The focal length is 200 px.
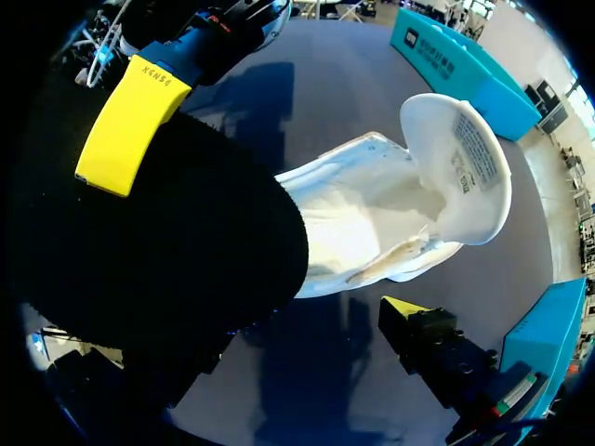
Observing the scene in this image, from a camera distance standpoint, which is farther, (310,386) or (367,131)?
(367,131)

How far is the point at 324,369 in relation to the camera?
6.80 inches

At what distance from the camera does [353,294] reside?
19.3cm

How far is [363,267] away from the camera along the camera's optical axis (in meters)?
0.105

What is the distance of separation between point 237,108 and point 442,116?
29.8 cm

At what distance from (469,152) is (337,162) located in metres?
0.083

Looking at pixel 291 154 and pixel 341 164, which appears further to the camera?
pixel 291 154

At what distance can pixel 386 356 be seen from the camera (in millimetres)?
175

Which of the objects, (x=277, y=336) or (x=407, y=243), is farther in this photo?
(x=277, y=336)

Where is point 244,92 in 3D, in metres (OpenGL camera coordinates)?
(-0.116, 0.238, -0.267)

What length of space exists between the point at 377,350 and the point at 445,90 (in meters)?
0.465

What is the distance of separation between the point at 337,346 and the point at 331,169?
0.569ft

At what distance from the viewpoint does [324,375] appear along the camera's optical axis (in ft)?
0.560

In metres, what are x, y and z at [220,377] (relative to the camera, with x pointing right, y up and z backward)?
(-0.107, -0.179, -0.165)

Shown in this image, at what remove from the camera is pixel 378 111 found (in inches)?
10.06

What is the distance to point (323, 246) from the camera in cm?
17.1

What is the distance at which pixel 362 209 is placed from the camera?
0.170 metres

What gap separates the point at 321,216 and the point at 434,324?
0.126 m

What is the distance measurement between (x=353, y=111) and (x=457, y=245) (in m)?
0.234

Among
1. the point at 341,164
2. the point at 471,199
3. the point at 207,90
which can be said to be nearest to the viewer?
the point at 471,199

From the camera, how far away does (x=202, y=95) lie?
0.889 feet

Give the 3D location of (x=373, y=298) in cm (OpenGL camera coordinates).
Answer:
(6.7, -7.5, -19.2)

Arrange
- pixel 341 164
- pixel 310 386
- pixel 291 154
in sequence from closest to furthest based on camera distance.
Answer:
pixel 341 164 < pixel 310 386 < pixel 291 154
